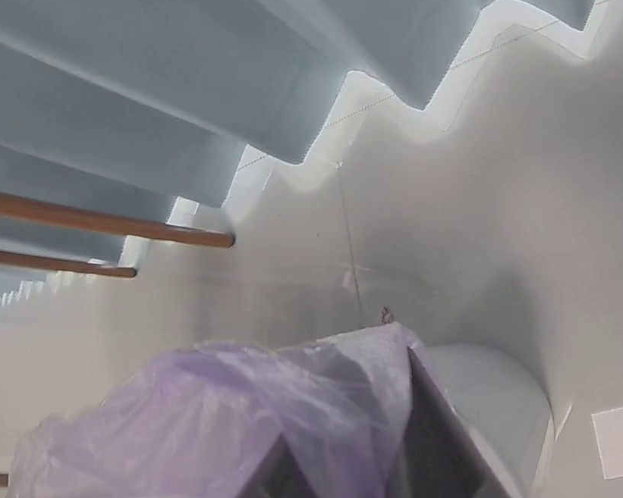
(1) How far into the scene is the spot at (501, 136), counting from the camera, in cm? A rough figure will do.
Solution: 39 centimetres
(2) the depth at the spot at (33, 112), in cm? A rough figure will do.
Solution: 41 centimetres
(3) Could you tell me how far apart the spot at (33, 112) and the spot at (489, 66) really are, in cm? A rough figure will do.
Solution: 55 centimetres
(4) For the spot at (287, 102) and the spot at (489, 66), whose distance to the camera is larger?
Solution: The spot at (287, 102)
